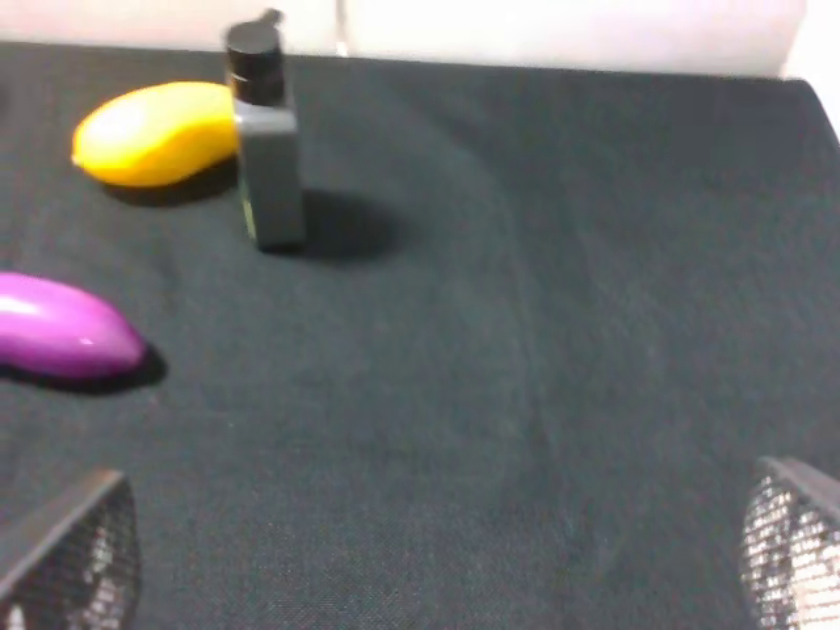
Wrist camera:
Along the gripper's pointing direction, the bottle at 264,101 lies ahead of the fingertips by 0.362 m.
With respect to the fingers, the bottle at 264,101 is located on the left.
